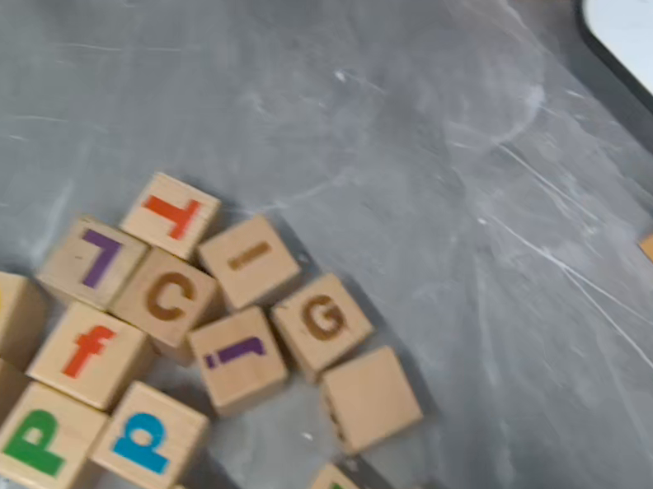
> Tell me if pixel (290, 485) is farther away than the grey marbled tabletop at (313, 62). Answer yes or no.
no
> how far away is pixel (157, 465) from the camera in this shot
Give it in centimetres. A rough figure will do. Tell me briefly.
About 19 cm from the camera.
> What is the depth value of pixel (415, 42), in centimetres? A rough figure will do. Tell me briefly.
Estimated at 33 cm.
> i need the depth for pixel (483, 463)
Give it in centimetres. A rough figure will do. Tell me briefly.
Around 23 cm.
> If you stretched a string from the grey marbled tabletop at (313, 62) straight to pixel (290, 485), how long would it be, in centimetres? A rough figure will do. Tell me briefly.
About 21 cm apart.
> What depth would a depth sensor at the camera report for pixel (558, 63), in centimetres? A rough figure will do. Answer in a sentence.
The depth is 34 cm.
